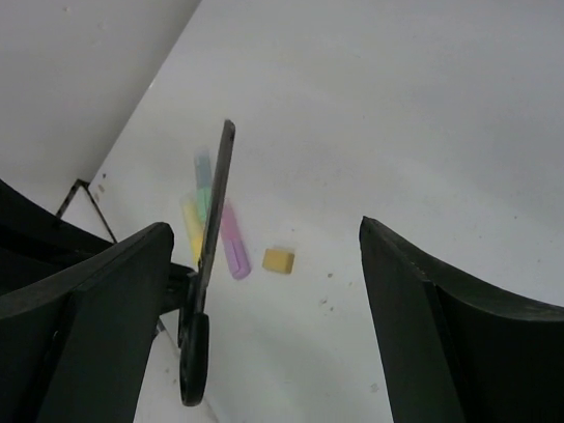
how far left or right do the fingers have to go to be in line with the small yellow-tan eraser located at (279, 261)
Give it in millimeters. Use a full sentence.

To line the gripper up with the small yellow-tan eraser located at (279, 261), it needs to move 5 millimetres right.

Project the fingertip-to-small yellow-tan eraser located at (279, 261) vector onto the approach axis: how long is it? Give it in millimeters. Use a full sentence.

The remaining forward travel before the fingers are even with the small yellow-tan eraser located at (279, 261) is 135 millimetres.

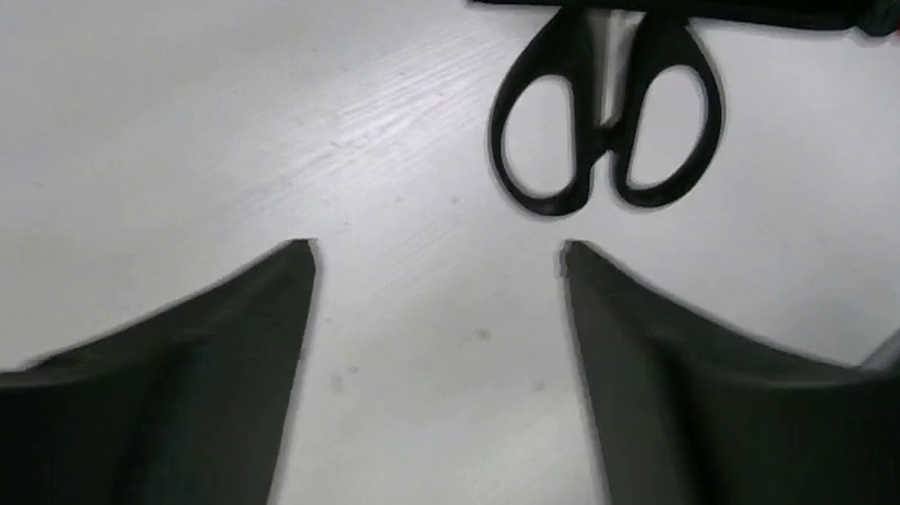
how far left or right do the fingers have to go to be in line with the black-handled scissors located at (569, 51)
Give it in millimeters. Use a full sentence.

To line the gripper up with the black-handled scissors located at (569, 51), it needs to move 33 millimetres right.

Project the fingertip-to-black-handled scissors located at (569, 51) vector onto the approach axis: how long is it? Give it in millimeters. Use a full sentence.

The remaining forward travel before the fingers are even with the black-handled scissors located at (569, 51) is 37 millimetres.

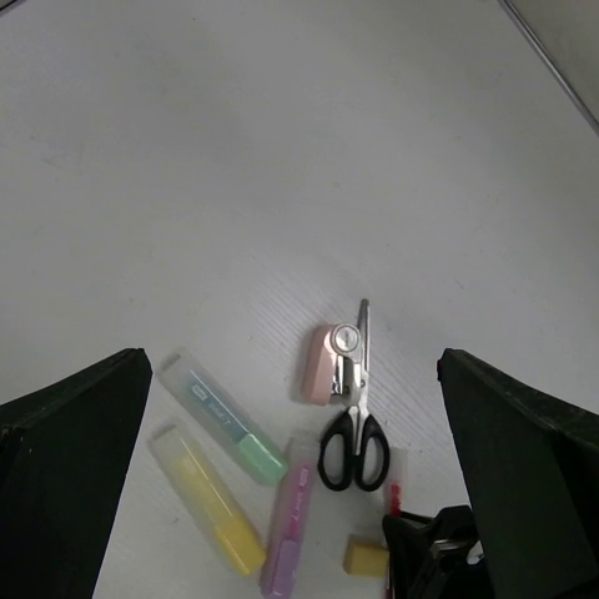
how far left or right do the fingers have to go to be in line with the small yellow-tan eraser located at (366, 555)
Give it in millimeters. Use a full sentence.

To line the gripper up with the small yellow-tan eraser located at (366, 555), it needs to move 48 millimetres right.

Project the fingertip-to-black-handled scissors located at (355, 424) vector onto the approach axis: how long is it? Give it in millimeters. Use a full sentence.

The remaining forward travel before the fingers are even with the black-handled scissors located at (355, 424) is 95 millimetres.

